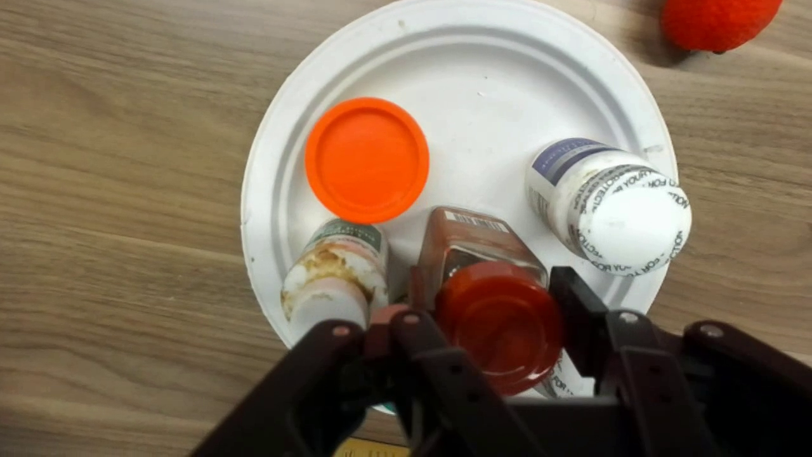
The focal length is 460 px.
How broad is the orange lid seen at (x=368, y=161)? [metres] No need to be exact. Around 0.05 metres, I'd say.
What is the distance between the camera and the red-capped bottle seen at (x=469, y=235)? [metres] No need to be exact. It's roughly 0.19 metres from the lens.
